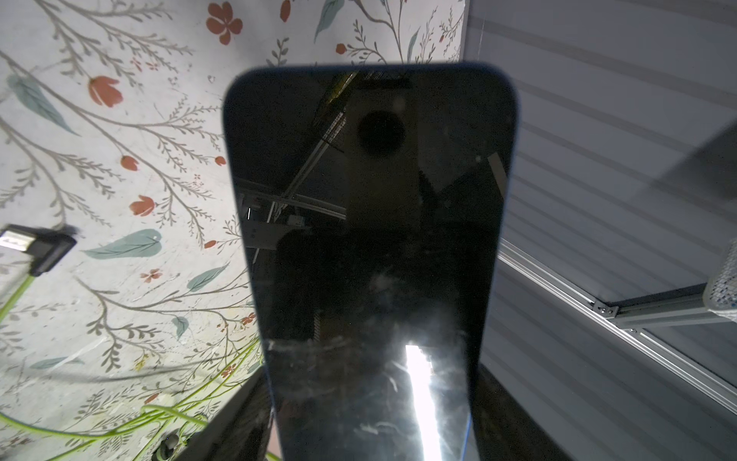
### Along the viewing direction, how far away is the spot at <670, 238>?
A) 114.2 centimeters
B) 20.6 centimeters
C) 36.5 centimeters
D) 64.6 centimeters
C

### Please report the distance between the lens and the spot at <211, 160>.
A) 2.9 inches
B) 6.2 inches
B

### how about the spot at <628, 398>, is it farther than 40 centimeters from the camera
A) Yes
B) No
A

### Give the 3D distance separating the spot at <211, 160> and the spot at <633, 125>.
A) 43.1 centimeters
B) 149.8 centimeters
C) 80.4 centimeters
A

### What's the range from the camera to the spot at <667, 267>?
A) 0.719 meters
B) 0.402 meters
B

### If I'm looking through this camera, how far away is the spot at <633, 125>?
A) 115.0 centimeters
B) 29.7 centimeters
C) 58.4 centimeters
B

